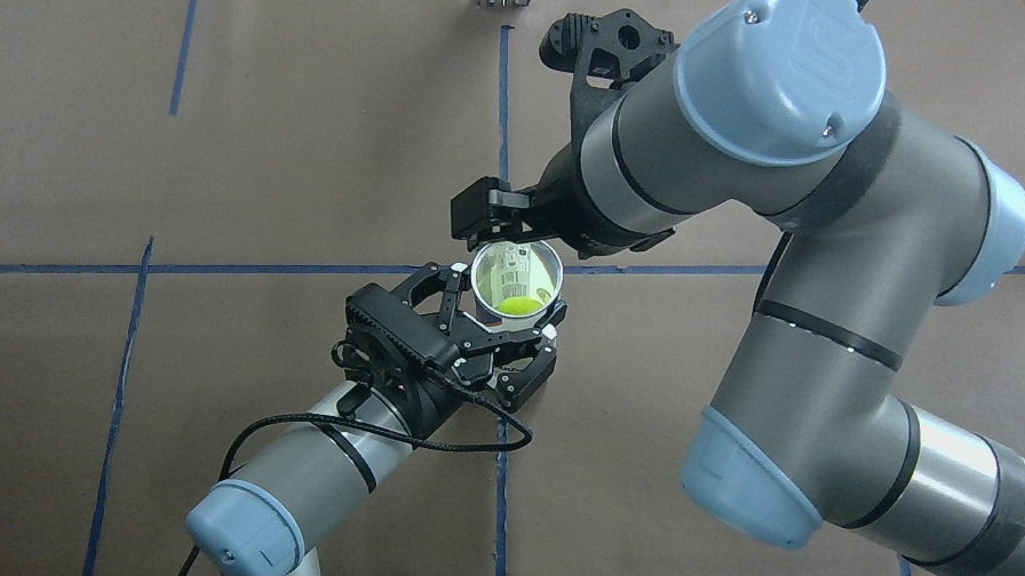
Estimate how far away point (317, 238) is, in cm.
90.8
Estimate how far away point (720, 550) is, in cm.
79.0
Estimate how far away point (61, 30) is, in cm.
101.8
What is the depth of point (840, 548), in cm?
79.2
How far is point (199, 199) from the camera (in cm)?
92.7
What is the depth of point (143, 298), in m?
0.88
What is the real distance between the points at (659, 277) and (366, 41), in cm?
48.3
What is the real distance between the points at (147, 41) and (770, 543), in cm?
94.8
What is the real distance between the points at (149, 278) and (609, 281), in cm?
51.1
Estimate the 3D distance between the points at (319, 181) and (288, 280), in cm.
13.1
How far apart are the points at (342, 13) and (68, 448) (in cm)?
62.2
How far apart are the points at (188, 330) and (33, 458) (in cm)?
19.8
